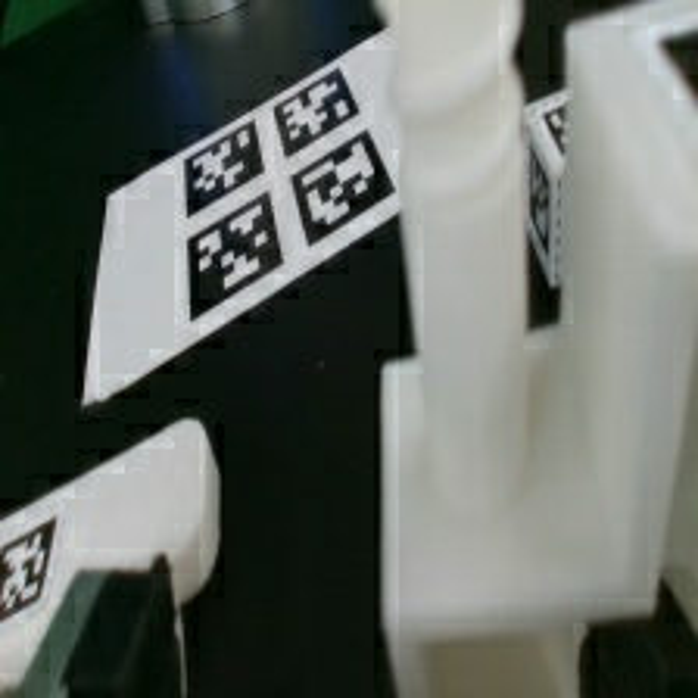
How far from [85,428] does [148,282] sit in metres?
0.060

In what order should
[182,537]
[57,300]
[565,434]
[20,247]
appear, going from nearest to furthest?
1. [565,434]
2. [182,537]
3. [57,300]
4. [20,247]

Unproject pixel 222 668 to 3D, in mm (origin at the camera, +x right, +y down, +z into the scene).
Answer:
(-40, 55, 150)

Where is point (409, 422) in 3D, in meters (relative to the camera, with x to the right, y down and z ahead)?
(0.009, 0.007, 0.081)

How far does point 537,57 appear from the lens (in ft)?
0.897

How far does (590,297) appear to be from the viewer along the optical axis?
0.216 feet

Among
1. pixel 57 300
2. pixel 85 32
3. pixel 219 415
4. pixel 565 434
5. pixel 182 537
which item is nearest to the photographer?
pixel 565 434

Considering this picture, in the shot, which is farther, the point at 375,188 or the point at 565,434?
the point at 375,188

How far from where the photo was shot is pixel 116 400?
0.729 feet

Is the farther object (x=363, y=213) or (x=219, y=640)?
(x=363, y=213)

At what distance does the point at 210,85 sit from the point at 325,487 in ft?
0.866

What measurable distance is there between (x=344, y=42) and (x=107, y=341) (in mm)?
196

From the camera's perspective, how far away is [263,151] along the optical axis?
303 millimetres

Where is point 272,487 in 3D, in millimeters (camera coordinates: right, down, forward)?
(-29, 29, 177)

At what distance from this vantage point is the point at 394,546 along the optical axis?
7.2 cm

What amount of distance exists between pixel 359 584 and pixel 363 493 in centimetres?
2.0

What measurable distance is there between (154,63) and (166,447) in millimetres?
322

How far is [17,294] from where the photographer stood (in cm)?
29.2

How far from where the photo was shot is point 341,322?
0.211 metres

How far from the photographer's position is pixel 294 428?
0.188 meters

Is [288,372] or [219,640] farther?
[288,372]

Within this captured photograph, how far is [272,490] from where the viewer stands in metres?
0.177
